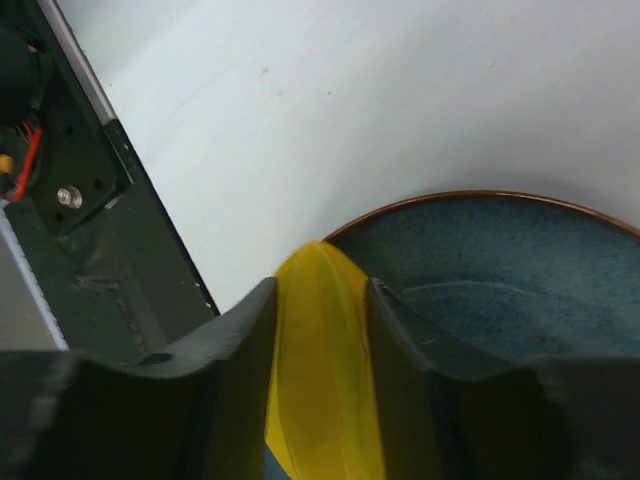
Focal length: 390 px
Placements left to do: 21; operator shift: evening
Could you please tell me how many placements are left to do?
21 placements
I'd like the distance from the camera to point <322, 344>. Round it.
13 centimeters
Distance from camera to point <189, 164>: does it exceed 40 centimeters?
no
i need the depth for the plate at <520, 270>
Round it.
16 centimeters
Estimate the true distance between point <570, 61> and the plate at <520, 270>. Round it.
9 centimeters
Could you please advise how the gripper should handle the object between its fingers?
Hold it with a gentle but steady grip so that it is neither squashed nor dropped.
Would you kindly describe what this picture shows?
Dark gripper fingers are around a yellow object over a dark blue-green plate with a brown rim on a white surface, with some dark hardware and a red wire at the left.
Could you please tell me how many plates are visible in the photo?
There is one plate visible.
